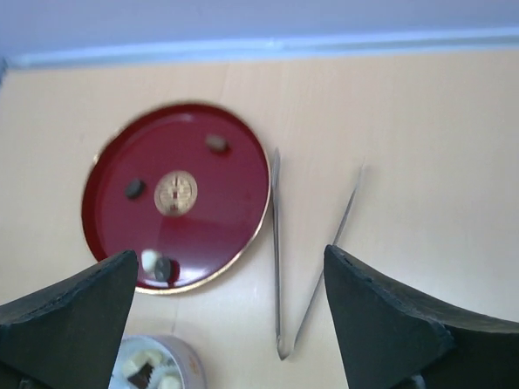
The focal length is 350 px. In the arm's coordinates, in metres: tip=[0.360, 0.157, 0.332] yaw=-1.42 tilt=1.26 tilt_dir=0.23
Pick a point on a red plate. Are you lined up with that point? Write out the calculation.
Red plate: at (198, 213)
Where the gripper would land if it went straight down: (299, 316)
Gap right in the picture ≈ -0.135 m
Gap up in the picture ≈ 0.147 m
Picture right, in the arm's axes = (cos(yaw), sin(yaw)) = (cos(-1.42), sin(-1.42)) = (0.150, -0.989)
Picture up, in the arm's axes = (-sin(yaw), cos(yaw)) = (0.989, 0.150)
Move = gap right · picture right + gap up · picture up = -0.135 · (0.150, -0.989) + 0.147 · (0.989, 0.150) = (0.125, 0.156) m
New position = tip + move = (0.360, 0.157) + (0.125, 0.156) = (0.485, 0.313) m
Length of the move = √(0.125² + 0.156²) = 0.200 m
Lined up (within 0.02 m)? 0.200 ≥ 0.02, so no
